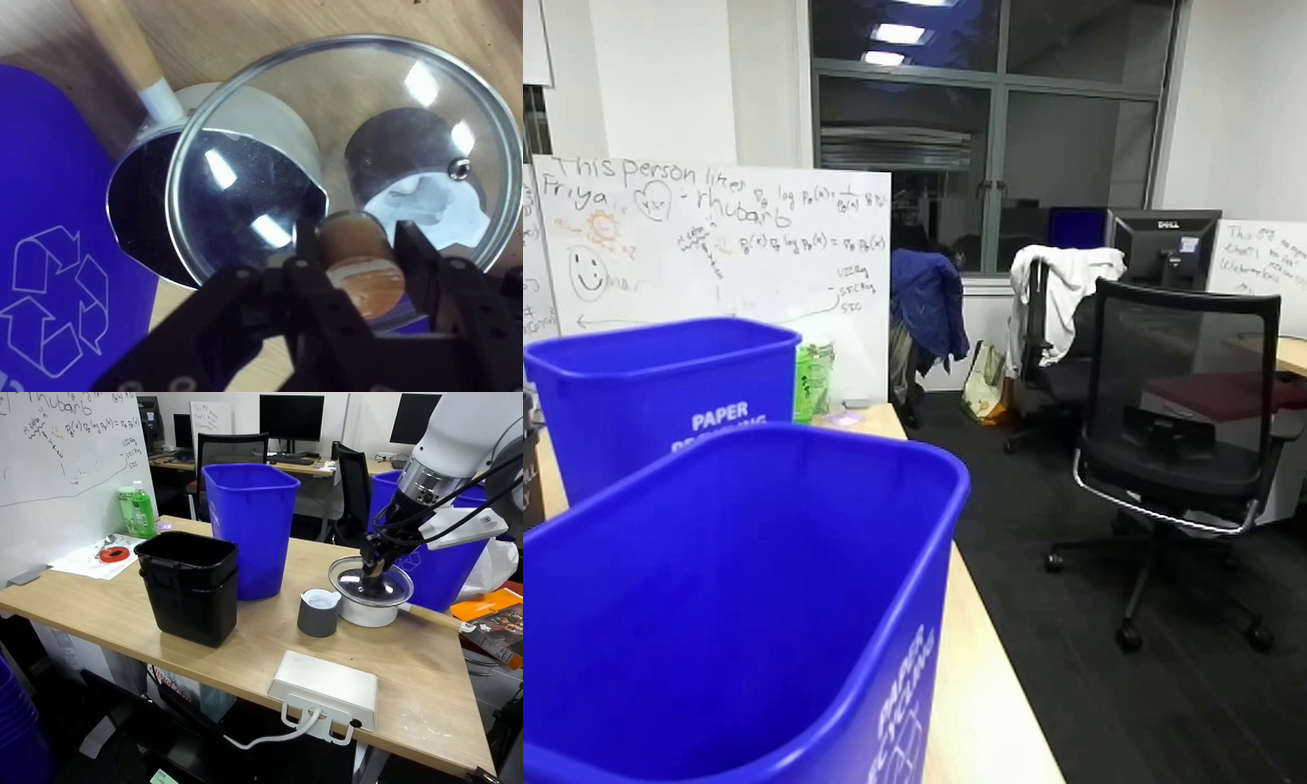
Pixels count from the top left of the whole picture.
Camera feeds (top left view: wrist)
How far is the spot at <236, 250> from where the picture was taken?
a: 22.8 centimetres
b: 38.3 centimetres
a: 22.8 centimetres
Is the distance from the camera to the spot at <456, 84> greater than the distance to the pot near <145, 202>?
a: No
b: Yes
a: No
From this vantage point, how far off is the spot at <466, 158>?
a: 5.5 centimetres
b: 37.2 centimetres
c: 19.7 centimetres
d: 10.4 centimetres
c: 19.7 centimetres
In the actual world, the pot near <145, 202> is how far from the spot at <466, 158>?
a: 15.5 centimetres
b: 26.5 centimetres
b: 26.5 centimetres
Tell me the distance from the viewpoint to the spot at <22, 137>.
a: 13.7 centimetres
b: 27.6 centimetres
b: 27.6 centimetres
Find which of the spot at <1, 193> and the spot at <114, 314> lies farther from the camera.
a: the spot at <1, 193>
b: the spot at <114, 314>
b: the spot at <114, 314>
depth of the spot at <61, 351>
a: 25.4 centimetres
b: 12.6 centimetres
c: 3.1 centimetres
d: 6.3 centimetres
a: 25.4 centimetres
